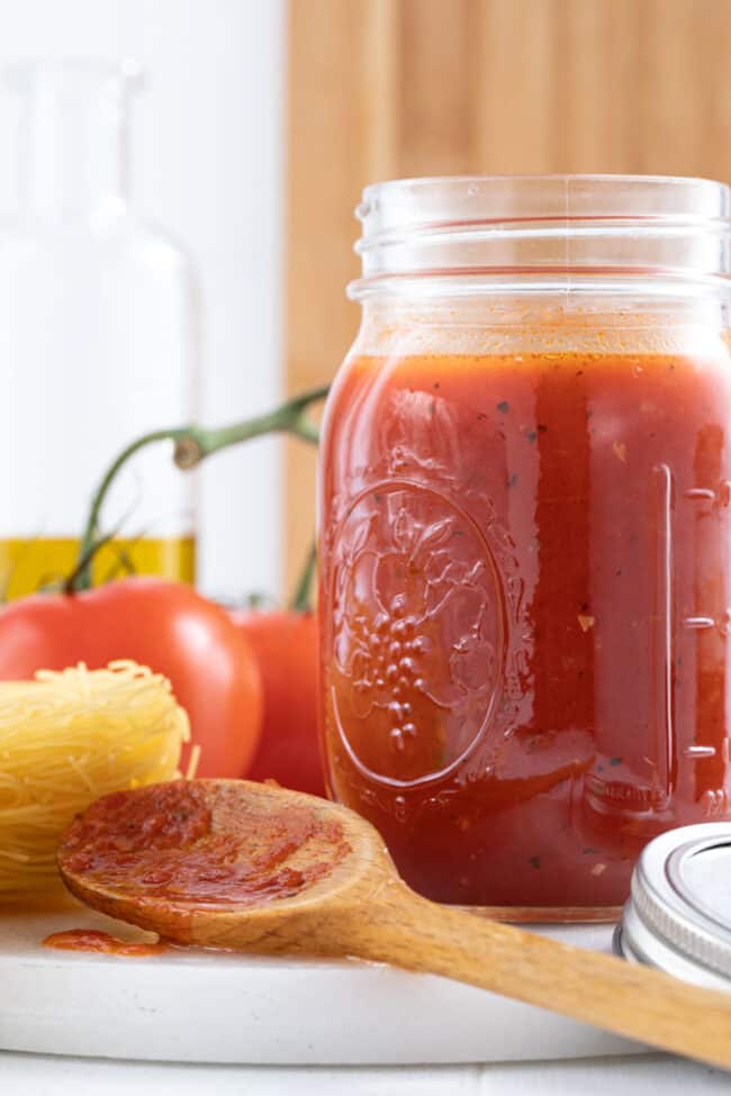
Q: Which would the camera see as farther away: the red tomato at (287, 697) or the jar rim at (549, 195)?
A: Looks like the red tomato.
Q: distance from the jar rim at (549, 195) to the green stem at (192, 455), in m? No need to be exact.
A: It comes to 0.11m.
Q: What distance separates the green stem at (192, 455) from the camera, in m? No need to be exact.
A: About 0.49m from the camera.
